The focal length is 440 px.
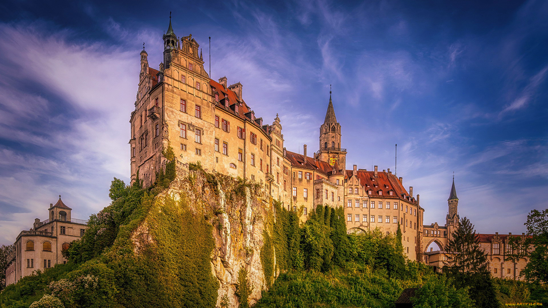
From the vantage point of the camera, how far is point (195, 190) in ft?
159

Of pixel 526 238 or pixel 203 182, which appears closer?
pixel 526 238

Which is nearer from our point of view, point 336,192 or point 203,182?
point 203,182

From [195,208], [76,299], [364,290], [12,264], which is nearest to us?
[76,299]

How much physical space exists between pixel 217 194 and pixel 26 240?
38.3m

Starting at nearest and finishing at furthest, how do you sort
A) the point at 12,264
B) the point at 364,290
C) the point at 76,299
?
the point at 76,299, the point at 364,290, the point at 12,264

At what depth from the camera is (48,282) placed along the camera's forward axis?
158 feet

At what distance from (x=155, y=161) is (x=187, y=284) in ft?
46.6

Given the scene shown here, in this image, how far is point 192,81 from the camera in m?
52.3

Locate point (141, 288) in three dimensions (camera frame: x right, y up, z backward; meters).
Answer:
(-12.14, -12.30, -40.12)

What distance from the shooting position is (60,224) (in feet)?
242

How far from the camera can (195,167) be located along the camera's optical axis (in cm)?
4956

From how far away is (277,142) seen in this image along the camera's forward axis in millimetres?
68375

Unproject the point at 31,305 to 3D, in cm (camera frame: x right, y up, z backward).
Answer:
(-2113, -1318, -3822)

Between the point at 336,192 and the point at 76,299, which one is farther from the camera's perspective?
the point at 336,192

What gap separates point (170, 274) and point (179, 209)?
6.72 metres

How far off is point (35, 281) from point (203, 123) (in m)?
26.0

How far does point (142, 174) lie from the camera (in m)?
52.2

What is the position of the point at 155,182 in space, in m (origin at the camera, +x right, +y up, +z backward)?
(-13.03, -3.14, -48.00)

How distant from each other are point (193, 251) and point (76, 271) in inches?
434

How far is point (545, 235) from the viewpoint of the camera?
127 feet

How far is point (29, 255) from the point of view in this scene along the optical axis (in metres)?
69.3

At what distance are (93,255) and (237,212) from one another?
664 inches
